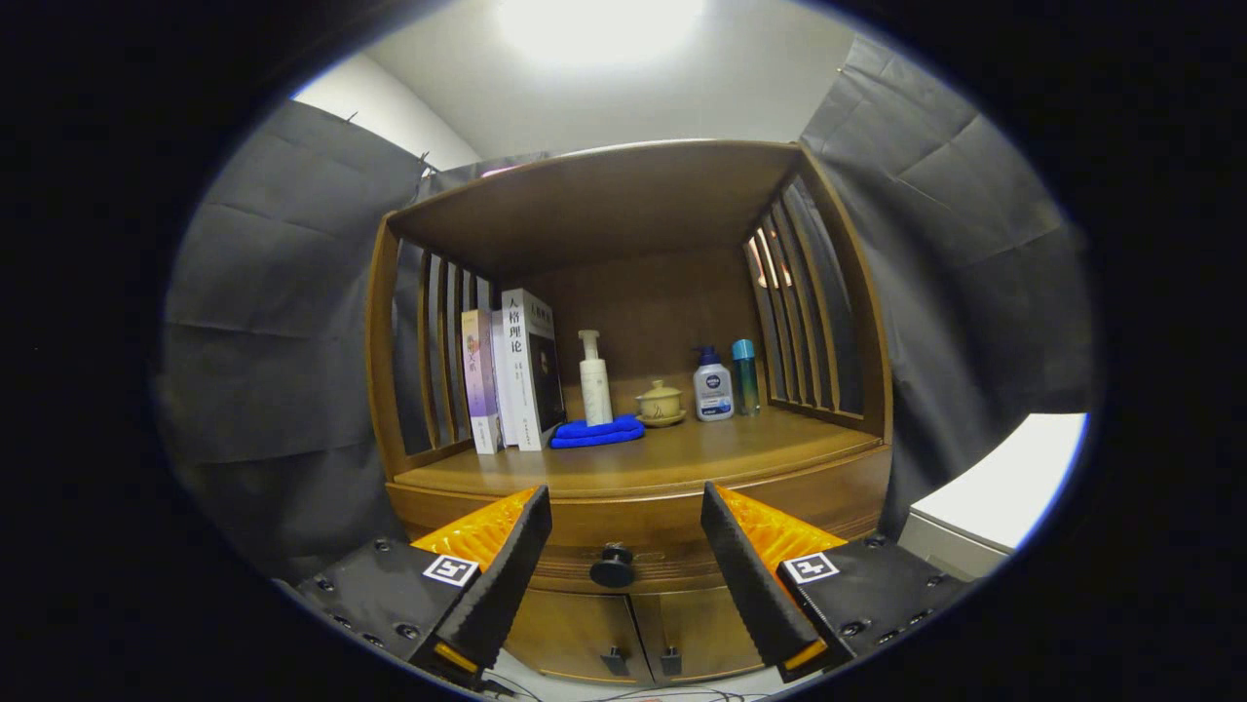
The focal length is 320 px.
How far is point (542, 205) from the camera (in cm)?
37.3
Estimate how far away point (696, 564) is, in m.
0.224
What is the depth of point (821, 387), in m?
0.398
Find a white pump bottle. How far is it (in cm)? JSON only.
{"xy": [595, 391], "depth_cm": 49.6}
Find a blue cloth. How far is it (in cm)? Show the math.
Location: (573, 435)
Edges: (551, 437), (643, 425)
Apparent size = √((643 - 551)² + (437 - 425)²) = 93 px
Physical size ≈ 13.2 cm
Distance = focal length × physical size / apparent size = 320 × 13.2 / 93 = 45.4 cm
